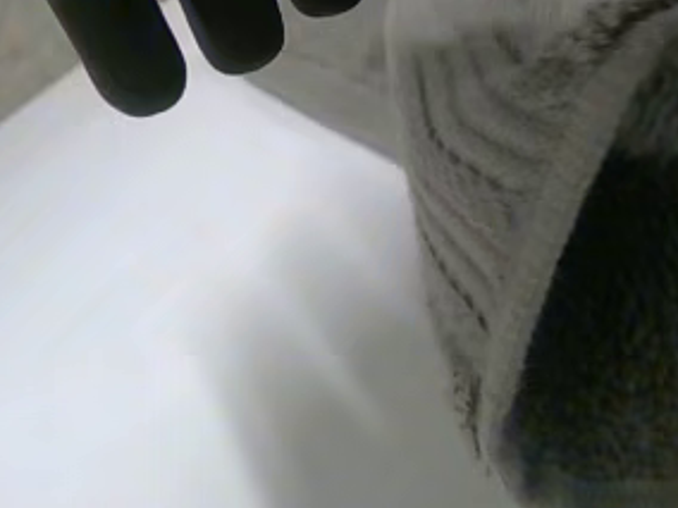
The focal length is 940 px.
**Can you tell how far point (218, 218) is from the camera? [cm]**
Close to 29.7 centimetres.

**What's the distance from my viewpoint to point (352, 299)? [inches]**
That's 8.7 inches.

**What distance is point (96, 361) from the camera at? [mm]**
Depth: 272 millimetres.

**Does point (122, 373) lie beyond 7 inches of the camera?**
yep

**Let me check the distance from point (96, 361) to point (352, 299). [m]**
Close to 0.089 metres.

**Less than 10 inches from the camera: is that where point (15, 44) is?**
nope

